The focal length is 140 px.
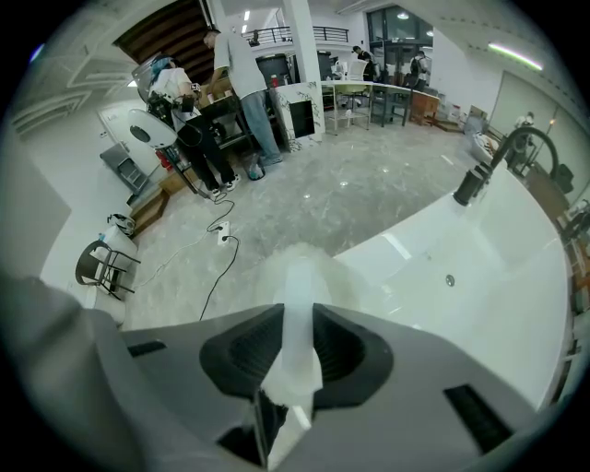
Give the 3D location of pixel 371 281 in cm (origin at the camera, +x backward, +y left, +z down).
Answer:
(-19.2, -11.0, 6.6)

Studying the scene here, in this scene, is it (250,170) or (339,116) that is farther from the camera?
(339,116)

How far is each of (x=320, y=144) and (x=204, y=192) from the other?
167.2 centimetres

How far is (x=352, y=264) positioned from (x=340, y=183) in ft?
3.672

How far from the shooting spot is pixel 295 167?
56.36 inches

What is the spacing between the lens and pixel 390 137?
1.620m

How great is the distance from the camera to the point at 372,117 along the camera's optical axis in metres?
2.046

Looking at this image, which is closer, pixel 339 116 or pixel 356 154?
pixel 356 154

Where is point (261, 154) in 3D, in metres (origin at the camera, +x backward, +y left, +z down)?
(-1.486, 0.441, -0.994)

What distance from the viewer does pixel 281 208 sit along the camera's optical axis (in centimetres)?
110.8

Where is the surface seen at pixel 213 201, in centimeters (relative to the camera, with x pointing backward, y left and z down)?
(-138.0, 94.2, -40.4)

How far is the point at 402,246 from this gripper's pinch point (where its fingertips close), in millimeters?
218

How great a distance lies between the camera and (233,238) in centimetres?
103.1

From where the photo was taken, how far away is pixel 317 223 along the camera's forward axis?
3.179ft

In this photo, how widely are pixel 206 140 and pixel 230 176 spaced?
0.454m

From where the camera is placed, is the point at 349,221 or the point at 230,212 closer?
the point at 349,221

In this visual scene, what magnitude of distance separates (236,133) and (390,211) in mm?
2383

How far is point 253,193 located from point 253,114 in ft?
2.643

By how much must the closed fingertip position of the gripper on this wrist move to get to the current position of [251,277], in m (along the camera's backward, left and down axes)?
(-0.722, 0.288, 0.198)

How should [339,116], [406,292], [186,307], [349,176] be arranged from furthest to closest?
[339,116] > [349,176] > [186,307] > [406,292]

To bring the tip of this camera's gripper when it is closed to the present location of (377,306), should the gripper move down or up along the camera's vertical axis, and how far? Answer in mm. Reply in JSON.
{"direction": "down", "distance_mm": 44}

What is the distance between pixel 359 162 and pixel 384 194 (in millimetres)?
530

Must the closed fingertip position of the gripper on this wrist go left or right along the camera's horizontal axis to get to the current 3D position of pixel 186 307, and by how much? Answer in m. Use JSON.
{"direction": "left", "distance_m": 0.788}

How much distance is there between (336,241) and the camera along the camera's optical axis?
2.849 ft

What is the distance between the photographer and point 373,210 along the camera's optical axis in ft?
3.104

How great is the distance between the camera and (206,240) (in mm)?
1080

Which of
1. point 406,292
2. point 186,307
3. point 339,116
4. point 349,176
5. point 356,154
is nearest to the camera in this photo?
point 406,292
